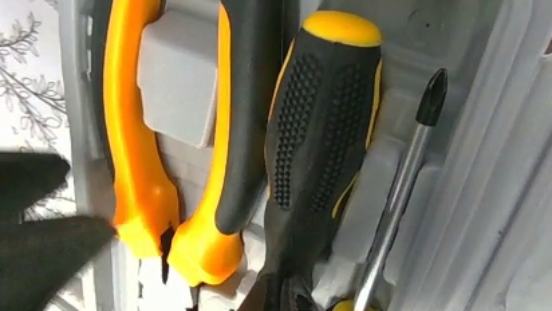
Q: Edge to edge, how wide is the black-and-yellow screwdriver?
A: The black-and-yellow screwdriver is approximately 0.023 m in width.
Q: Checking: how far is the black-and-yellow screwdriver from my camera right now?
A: In camera coordinates, the black-and-yellow screwdriver has a depth of 0.114 m.
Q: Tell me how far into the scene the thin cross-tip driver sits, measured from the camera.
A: The camera sees the thin cross-tip driver at a depth of 0.129 m.
